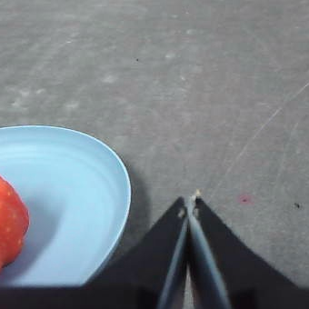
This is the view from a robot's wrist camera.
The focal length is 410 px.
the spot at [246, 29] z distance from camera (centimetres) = 54
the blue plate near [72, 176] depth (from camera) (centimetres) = 33
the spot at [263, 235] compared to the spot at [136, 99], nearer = spot at [263, 235]
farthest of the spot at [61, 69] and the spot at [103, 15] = spot at [103, 15]
